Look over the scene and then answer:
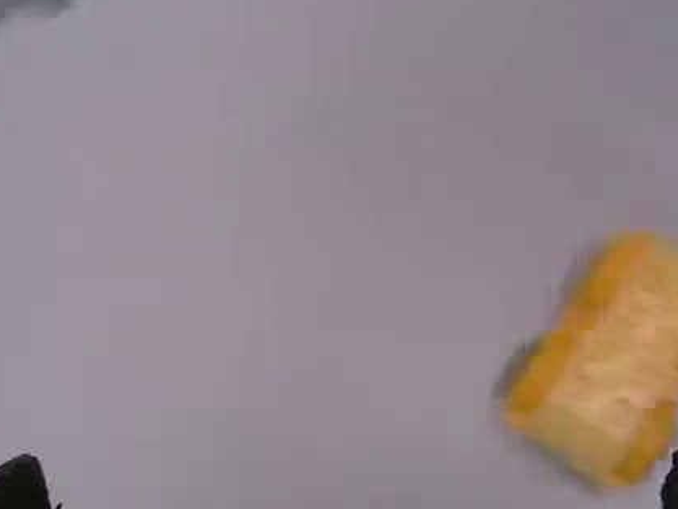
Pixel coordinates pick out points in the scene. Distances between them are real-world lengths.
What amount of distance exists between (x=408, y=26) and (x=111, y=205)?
180 mm

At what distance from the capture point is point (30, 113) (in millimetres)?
362

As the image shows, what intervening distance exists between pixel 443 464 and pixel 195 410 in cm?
11.1

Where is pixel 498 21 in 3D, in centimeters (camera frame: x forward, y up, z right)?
(32.0, 11.8, 8.1)

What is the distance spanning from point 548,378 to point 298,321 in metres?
0.113

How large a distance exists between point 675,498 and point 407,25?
0.935ft

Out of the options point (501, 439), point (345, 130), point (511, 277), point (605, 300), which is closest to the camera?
point (605, 300)

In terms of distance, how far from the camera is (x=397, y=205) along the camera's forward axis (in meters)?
0.298

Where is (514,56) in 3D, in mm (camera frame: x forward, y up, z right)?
(312, 98, 87)

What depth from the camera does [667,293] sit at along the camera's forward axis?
232 mm

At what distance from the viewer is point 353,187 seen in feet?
1.002

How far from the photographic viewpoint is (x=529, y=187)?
28.8cm

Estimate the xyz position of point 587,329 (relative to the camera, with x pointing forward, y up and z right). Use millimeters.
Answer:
(233, -28, 92)

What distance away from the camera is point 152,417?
288 mm

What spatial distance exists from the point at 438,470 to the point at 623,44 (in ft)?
0.714

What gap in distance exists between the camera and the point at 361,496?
0.259m

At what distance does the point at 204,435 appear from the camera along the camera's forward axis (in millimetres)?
281

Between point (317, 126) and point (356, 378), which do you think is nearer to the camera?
point (356, 378)

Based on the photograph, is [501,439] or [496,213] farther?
[496,213]

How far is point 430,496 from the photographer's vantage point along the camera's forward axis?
0.254 m

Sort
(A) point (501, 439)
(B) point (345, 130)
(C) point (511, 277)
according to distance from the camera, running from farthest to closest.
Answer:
(B) point (345, 130) > (C) point (511, 277) > (A) point (501, 439)

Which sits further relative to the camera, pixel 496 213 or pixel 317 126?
pixel 317 126

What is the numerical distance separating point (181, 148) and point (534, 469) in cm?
22.8
